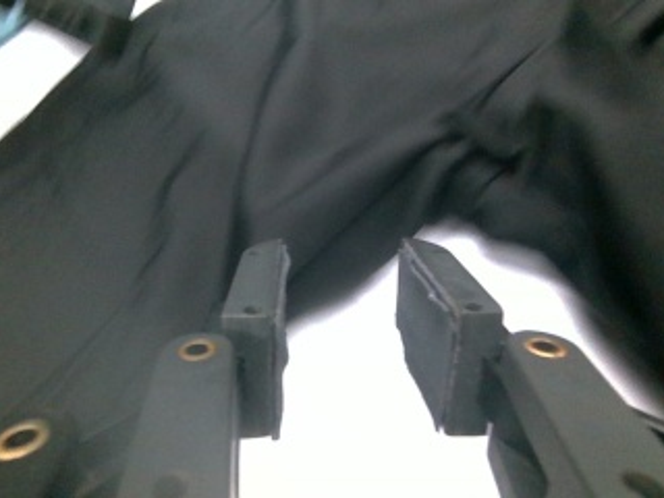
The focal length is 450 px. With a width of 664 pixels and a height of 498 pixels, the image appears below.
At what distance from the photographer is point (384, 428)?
121mm

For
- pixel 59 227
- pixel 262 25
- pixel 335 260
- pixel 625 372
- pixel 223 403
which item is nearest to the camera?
pixel 223 403

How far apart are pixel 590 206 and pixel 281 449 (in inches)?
4.36

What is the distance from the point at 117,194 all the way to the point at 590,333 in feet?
0.575

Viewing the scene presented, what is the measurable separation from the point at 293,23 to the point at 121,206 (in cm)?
12.0

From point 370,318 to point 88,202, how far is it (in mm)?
131

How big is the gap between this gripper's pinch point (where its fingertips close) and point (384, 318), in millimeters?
30

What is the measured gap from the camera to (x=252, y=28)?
0.226 meters

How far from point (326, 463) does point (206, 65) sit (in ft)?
0.608

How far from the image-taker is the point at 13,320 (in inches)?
6.35

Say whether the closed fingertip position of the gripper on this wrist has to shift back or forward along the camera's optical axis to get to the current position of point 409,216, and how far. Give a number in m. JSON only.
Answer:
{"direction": "forward", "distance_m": 0.037}

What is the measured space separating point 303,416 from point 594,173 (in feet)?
0.352

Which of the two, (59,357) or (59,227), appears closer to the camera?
(59,357)

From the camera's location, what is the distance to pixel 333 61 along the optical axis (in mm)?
196

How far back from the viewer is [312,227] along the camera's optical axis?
0.145 m

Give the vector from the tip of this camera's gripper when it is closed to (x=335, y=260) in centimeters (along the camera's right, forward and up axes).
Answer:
(0.0, 3.3, 0.3)

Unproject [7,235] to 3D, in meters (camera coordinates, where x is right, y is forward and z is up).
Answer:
(-0.142, 0.186, 0.006)

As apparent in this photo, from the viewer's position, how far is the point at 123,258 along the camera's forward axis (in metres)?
0.165

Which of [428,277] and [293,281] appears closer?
[428,277]

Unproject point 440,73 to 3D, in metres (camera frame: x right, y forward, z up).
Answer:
(0.043, 0.181, 0.069)

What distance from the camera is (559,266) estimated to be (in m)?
0.135

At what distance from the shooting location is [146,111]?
20.9 centimetres

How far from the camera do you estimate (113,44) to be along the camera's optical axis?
0.193 meters

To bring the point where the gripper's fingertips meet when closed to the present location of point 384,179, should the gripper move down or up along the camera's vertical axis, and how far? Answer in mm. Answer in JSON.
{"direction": "up", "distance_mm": 30}

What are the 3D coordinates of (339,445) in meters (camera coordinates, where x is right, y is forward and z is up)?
(0.002, 0.121, -0.053)

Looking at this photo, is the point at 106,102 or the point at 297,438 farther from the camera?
the point at 106,102

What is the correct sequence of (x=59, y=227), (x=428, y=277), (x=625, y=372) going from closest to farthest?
(x=428, y=277) → (x=625, y=372) → (x=59, y=227)
